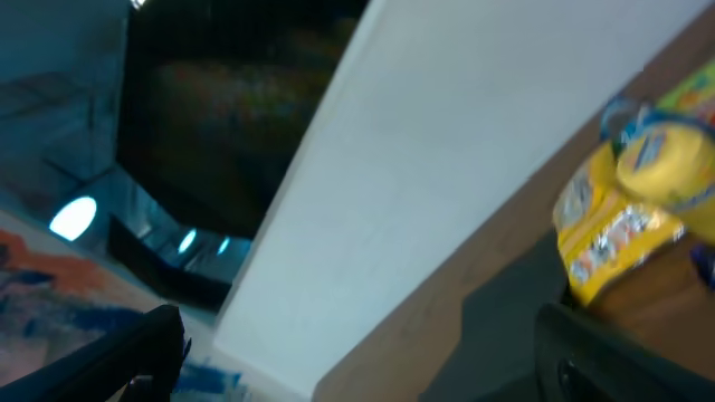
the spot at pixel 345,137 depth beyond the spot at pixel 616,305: 36.7 centimeters
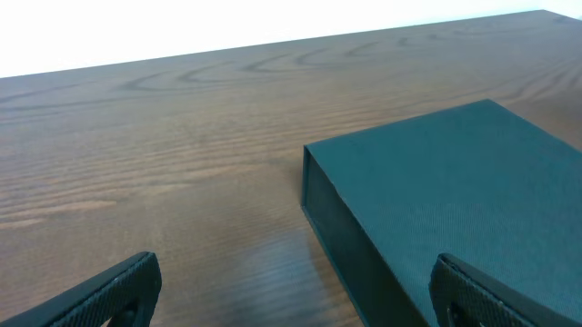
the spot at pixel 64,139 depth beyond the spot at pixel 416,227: 18.6 centimeters
